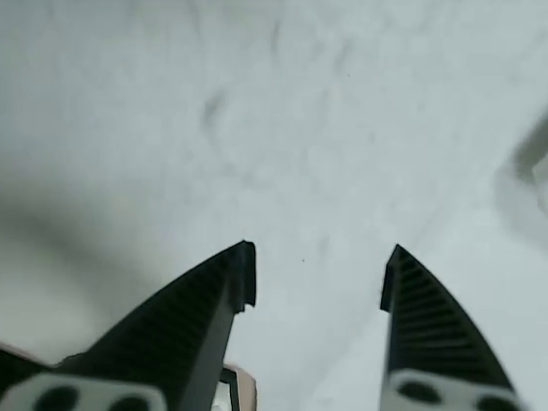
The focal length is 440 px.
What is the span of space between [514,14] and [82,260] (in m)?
0.24

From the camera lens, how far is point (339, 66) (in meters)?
0.20

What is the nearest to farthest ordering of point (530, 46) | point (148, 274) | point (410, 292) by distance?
point (410, 292), point (530, 46), point (148, 274)

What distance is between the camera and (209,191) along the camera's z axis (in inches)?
8.93

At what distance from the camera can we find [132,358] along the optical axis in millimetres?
88

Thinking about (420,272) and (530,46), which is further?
(530,46)

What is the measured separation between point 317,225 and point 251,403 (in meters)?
0.13

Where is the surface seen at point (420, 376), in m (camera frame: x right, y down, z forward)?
(0.026, 0.031, 0.080)

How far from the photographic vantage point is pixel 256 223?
9.18 inches

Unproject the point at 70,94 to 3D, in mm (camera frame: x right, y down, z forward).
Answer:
(-97, -52, 211)

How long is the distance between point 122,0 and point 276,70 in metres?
0.07

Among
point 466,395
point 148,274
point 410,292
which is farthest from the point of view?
point 148,274

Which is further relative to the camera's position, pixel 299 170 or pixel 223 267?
pixel 299 170

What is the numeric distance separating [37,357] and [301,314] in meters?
0.16

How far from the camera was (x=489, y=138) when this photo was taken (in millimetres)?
214

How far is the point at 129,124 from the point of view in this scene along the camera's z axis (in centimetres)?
21.6

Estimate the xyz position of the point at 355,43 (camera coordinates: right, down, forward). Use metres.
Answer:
(0.037, -0.074, 0.200)

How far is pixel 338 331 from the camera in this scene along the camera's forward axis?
0.843 ft

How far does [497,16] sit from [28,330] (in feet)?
0.96

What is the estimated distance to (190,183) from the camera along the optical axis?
0.23 metres

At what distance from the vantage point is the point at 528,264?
0.24 meters

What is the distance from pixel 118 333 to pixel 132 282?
0.527 ft

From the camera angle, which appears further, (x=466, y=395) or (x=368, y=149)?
(x=368, y=149)
